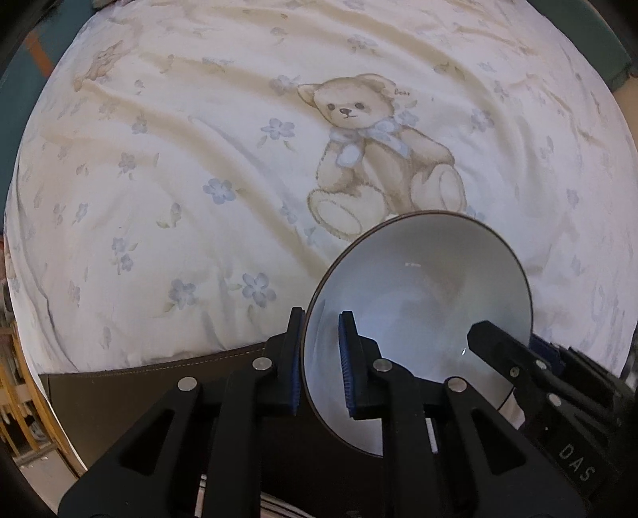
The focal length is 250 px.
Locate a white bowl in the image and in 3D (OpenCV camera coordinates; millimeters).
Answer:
[431, 314], at (64, 34, 129)

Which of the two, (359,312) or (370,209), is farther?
(370,209)

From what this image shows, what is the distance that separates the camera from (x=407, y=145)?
14.7 cm

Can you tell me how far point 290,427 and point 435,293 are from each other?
0.421 feet

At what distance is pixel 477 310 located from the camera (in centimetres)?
11.4

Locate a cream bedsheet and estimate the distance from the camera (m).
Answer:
(199, 159), 0.151 m

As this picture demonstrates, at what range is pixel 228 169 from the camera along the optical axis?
5.93 inches

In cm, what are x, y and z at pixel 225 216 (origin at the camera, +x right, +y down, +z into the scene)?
(-6.2, -2.6, 15.0)

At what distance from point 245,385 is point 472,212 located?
6.40 inches

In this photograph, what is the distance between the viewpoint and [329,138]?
152 mm

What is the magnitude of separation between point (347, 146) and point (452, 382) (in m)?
0.15

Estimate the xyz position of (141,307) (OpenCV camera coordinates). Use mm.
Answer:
(-133, 38, 144)

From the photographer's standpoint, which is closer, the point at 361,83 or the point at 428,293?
the point at 428,293

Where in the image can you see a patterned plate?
[278,506]

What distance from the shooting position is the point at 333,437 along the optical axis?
5.36 inches

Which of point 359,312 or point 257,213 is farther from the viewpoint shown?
point 257,213

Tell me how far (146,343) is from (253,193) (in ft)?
0.45

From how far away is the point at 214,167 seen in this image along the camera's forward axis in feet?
0.49

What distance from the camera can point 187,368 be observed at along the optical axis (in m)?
0.14

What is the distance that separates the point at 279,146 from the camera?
0.15m
